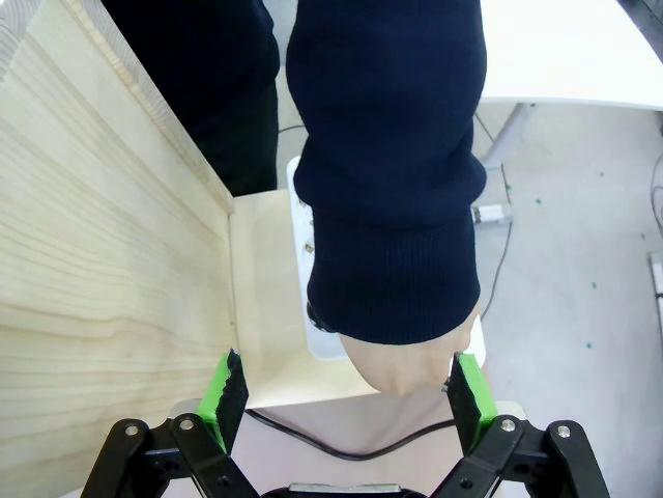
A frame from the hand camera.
whats closer to the camera point (88, 242) or point (24, 257)
Reply in plain English.
=> Comparing how far point (88, 242) and point (24, 257) are from the camera, the nearer is point (24, 257).
Compare the depth of point (613, 412) and point (401, 338). Which is farther? Reply in plain English.
=> Between point (613, 412) and point (401, 338), the greater distance from the camera belongs to point (613, 412).
What is the distance between the camera and point (550, 299)? Reply in plain English.
=> The depth of point (550, 299) is 124.3 cm.
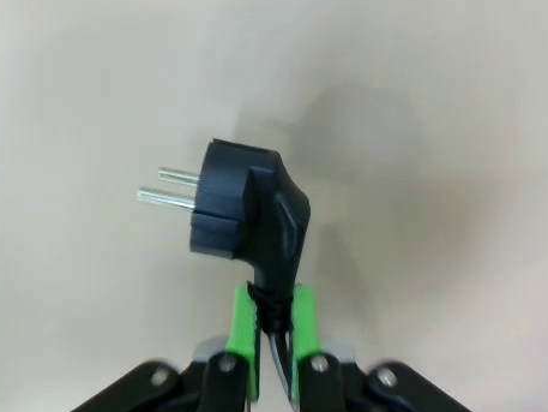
What is the distance between the camera and point (58, 43)? Reply in plain English.
=> The depth of point (58, 43) is 17.1 cm.
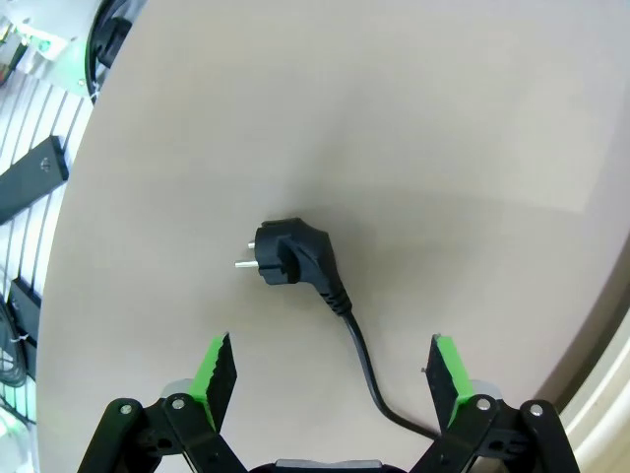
What is the distance between the camera and point (616, 303)? Reply in plain English.
=> The depth of point (616, 303) is 22.1 cm.
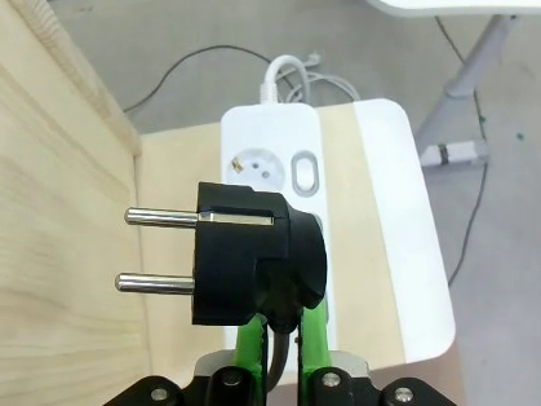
What is the distance between the camera and point (81, 120)? Reply in plain English.
=> The depth of point (81, 120) is 24.1 cm.
